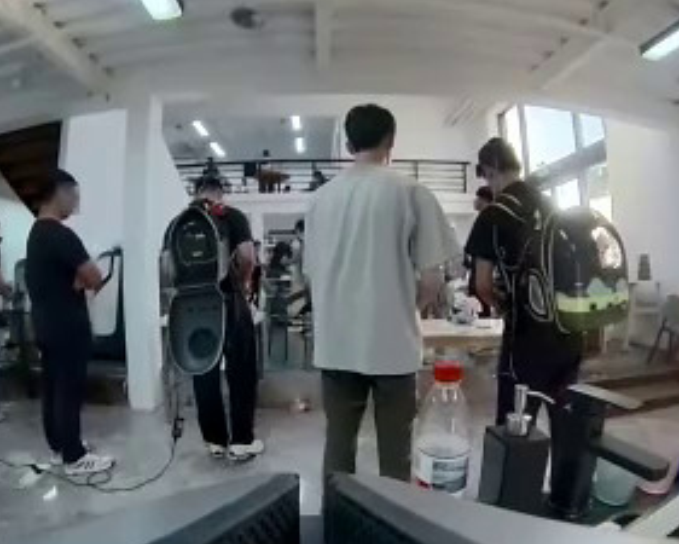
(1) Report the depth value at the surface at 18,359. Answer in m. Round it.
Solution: 2.98 m
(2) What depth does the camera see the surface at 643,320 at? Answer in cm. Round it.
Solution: 361 cm
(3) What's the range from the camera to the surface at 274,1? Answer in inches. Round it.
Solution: 87 in
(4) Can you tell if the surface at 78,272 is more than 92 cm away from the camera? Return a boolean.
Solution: true
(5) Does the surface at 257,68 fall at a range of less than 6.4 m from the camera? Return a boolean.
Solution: true
